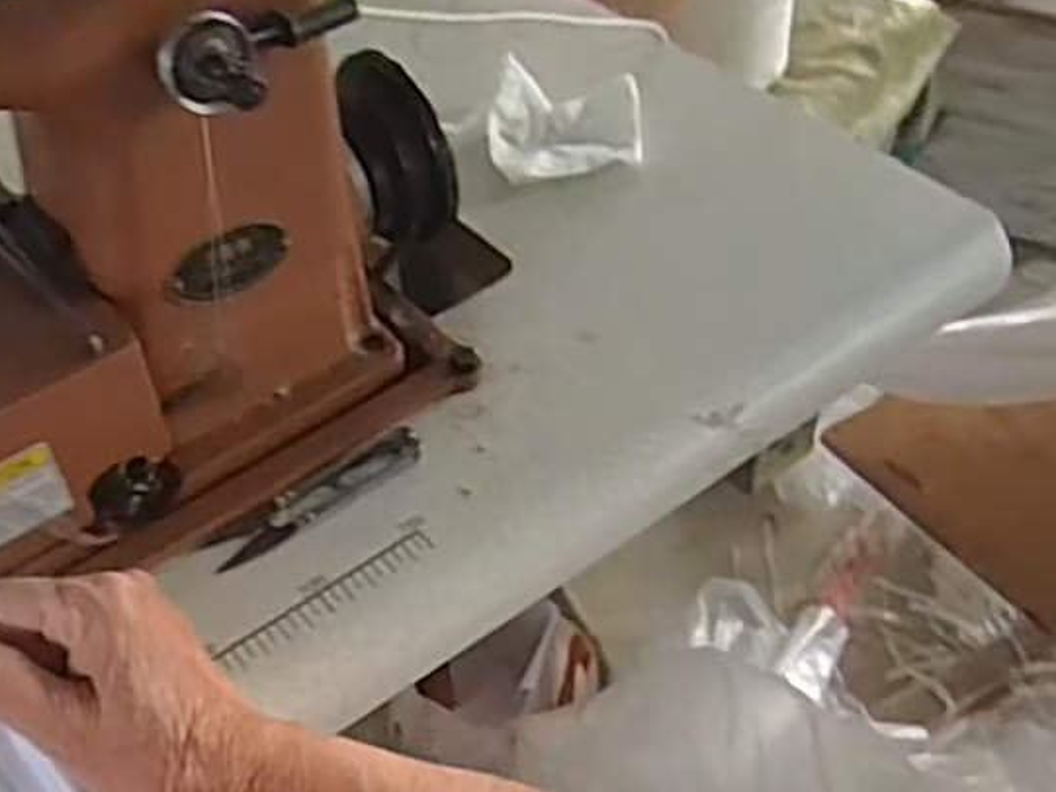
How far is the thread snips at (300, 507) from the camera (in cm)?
50.5
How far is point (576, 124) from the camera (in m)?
0.64
